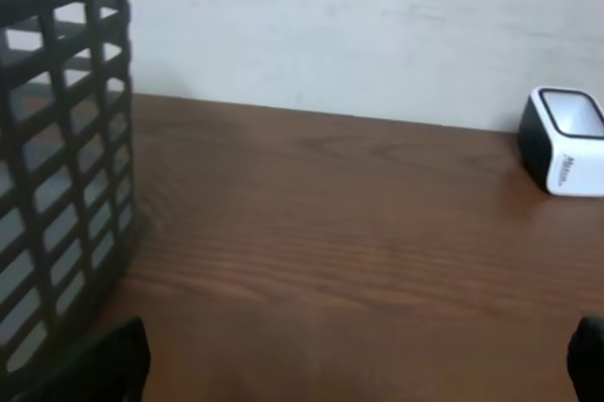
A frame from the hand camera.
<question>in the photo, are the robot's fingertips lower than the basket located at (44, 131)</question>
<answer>Yes.</answer>
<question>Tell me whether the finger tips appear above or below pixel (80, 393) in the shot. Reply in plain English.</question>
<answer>The finger tips appear above pixel (80, 393) in the shot.</answer>
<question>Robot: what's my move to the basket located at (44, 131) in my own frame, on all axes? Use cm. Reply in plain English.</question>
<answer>Estimate: 13.6 cm to the left, 0.9 cm up and 11.0 cm forward.</answer>
